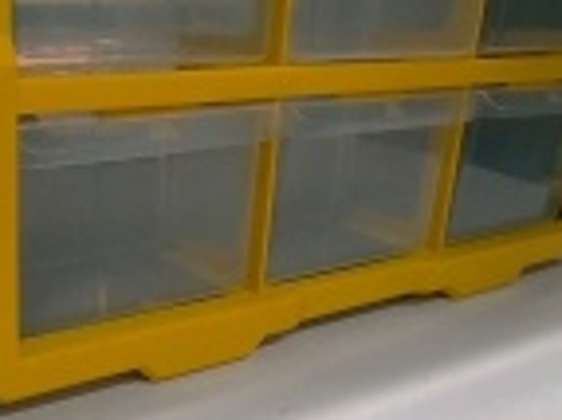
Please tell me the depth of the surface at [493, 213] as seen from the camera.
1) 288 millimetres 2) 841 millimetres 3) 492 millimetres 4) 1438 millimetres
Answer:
3
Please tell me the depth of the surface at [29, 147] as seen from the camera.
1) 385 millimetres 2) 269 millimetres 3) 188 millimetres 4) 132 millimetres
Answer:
2
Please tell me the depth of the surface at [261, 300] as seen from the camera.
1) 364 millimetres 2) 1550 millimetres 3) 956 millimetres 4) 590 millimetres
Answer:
1
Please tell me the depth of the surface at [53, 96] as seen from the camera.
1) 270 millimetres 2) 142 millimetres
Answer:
1
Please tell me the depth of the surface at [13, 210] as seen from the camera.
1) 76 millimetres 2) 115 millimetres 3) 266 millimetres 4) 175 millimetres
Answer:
3
